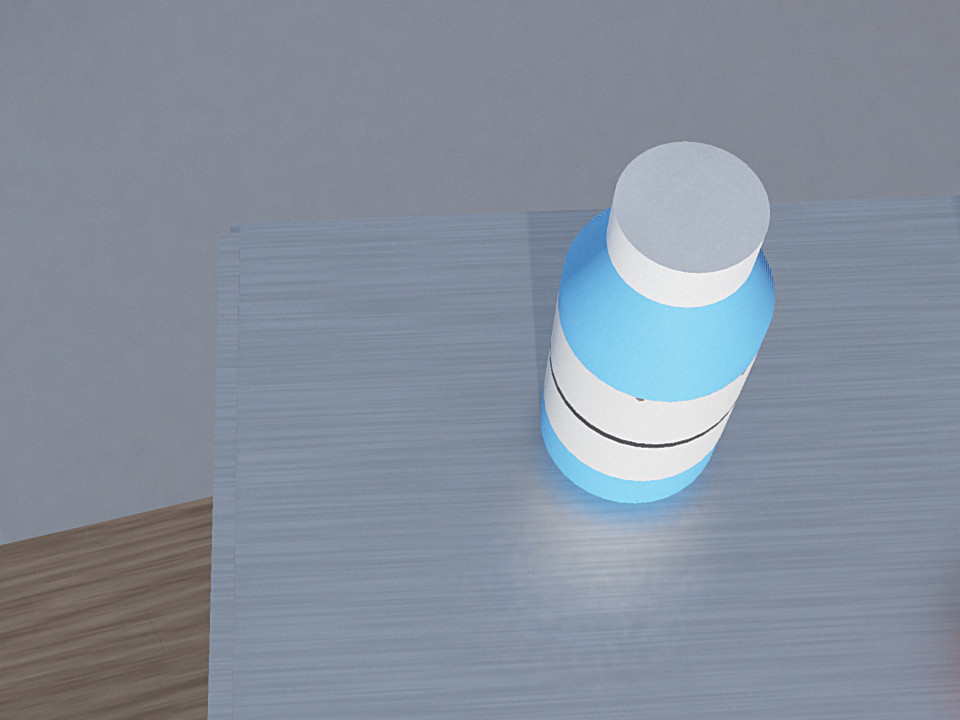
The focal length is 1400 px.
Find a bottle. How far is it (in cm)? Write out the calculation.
Position in the image: (658, 323)
Edges: (561, 281), (752, 361)
Size in the image = sqrt((752 - 561)**2 + (361 - 281)**2) = 207 px
Physical size ~ 4.3 cm
Distance = focal length * physical size / size in the image = 1400 * 4.3 / 207 = 29.1 cm
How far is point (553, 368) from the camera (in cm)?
32.0
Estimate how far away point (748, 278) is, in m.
0.28
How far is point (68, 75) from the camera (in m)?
1.76
